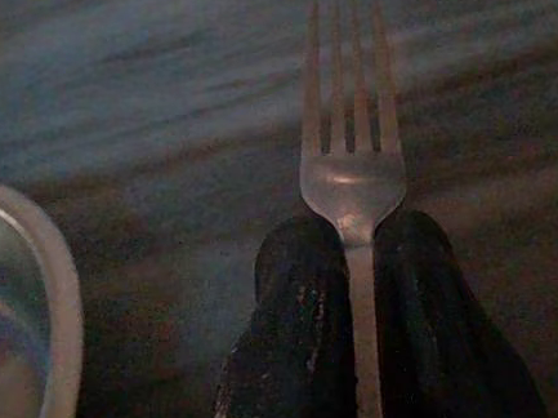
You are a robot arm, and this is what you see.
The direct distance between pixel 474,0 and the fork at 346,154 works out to 0.096 m.
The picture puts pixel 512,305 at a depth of 0.105 m.
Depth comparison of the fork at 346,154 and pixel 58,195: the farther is pixel 58,195.
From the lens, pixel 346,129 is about 0.131 m away.
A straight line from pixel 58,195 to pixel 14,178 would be 0.024 m long.
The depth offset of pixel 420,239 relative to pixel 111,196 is -0.076 m.
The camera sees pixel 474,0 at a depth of 0.177 m.
